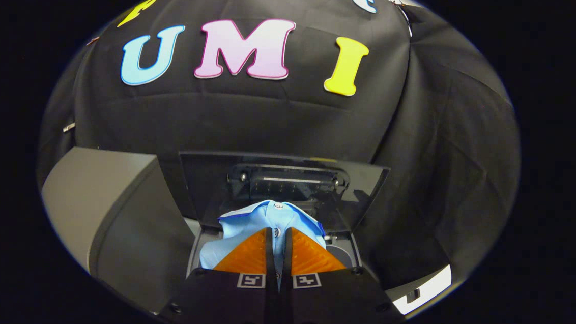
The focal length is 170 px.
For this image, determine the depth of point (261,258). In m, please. Approximately 0.088 m.
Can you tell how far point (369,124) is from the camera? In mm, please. Approximately 701 mm.
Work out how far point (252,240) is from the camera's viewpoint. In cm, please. Approximately 11.2 cm.
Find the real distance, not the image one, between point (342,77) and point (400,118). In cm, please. Approximately 36.9 cm.
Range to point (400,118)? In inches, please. Approximately 25.8 in.
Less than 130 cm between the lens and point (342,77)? Yes.
